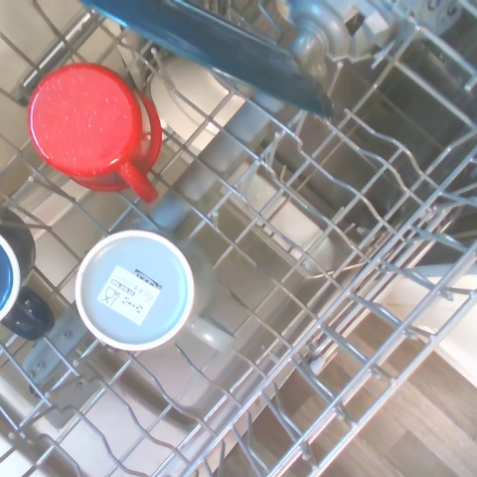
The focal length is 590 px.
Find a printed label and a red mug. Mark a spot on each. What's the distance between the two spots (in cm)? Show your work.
Printed label: pixel (126, 293), depth: about 37.4 cm
Red mug: pixel (95, 129), depth: about 41.7 cm
Offset across the image: about 11.4 cm
Depth offset = 41.7 - 37.4 = 4.3 cm
Straight-line distance = sqrt(offset across the image^2 + depth offset^2) = sqrt(11.4^2 + 4.3^2) = 12.2 cm
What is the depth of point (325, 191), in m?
0.853
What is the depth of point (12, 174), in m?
0.558
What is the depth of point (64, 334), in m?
0.522
